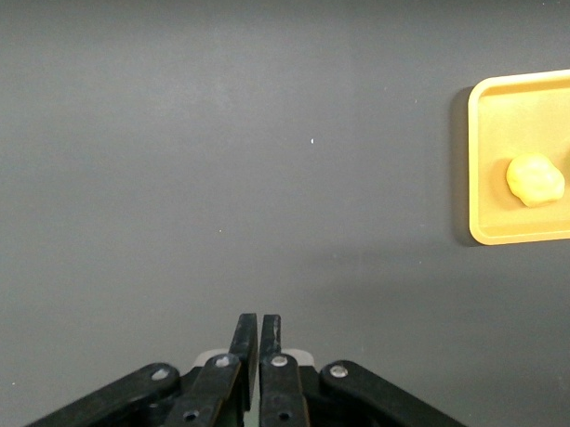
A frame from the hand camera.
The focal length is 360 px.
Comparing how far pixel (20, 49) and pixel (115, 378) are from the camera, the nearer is pixel (20, 49).
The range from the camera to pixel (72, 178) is 24.2 inches.
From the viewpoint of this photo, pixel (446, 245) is 24.3 inches away.
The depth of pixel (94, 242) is 24.9 inches.
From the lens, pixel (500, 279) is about 24.6 inches away.
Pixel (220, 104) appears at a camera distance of 23.2 inches.
